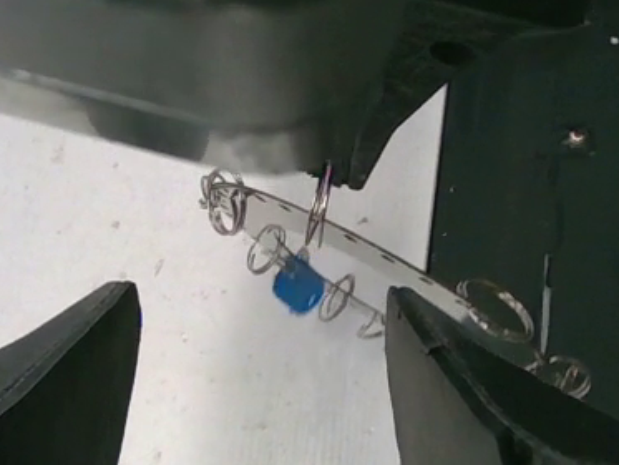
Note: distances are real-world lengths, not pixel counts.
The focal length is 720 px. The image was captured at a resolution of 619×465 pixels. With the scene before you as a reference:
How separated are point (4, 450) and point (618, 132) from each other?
0.396 meters

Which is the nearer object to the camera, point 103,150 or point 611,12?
point 611,12

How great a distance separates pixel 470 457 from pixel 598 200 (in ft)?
1.126

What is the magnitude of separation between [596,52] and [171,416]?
1.063 feet

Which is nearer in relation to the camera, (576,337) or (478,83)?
(576,337)

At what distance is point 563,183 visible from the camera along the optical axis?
399mm

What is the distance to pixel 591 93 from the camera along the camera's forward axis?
0.419 metres

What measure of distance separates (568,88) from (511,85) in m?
0.032

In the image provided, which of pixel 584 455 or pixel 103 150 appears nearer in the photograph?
pixel 584 455

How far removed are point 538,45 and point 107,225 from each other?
28.9cm

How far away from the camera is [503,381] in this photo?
94mm

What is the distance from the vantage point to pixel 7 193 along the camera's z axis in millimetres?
476

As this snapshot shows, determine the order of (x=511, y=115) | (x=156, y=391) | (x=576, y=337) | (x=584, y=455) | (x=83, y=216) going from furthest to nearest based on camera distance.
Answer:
1. (x=83, y=216)
2. (x=511, y=115)
3. (x=156, y=391)
4. (x=576, y=337)
5. (x=584, y=455)

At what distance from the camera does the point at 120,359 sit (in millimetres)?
130

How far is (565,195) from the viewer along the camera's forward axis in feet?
1.300

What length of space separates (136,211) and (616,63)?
11.92 inches

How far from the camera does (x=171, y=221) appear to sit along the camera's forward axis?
441 millimetres

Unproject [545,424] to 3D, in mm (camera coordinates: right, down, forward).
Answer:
(25, 21, 79)

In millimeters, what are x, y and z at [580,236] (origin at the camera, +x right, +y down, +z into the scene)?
(143, 2, 385)

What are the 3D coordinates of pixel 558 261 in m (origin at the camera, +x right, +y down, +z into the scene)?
(0.130, 0.015, 0.382)

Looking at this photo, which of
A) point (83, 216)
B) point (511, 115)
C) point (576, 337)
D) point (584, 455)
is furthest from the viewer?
point (83, 216)

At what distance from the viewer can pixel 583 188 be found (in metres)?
0.396

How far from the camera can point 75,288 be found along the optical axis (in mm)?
434
